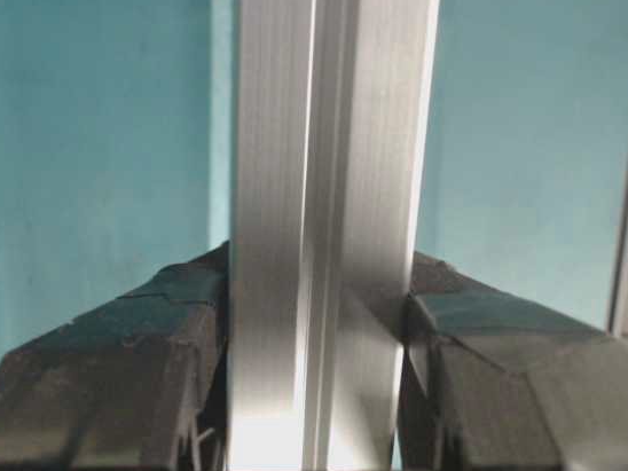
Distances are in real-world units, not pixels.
the point at [493, 60] to the point at [390, 408] straight line: 40.2 centimetres
the point at [322, 146] to the point at [106, 139] straight line: 37.2 centimetres
the point at [468, 244] to the point at [154, 47] straight line: 25.1 centimetres
the point at [154, 47] z distance from camera: 44.3 centimetres
the point at [468, 244] z distance from camera: 51.8 centimetres
camera proximity the point at [322, 146] vs the point at [493, 60]: the point at [322, 146]
the point at [106, 211] z distance from camera: 47.3 centimetres
range delta the point at [106, 139] minus the point at [390, 408]: 33.5 centimetres
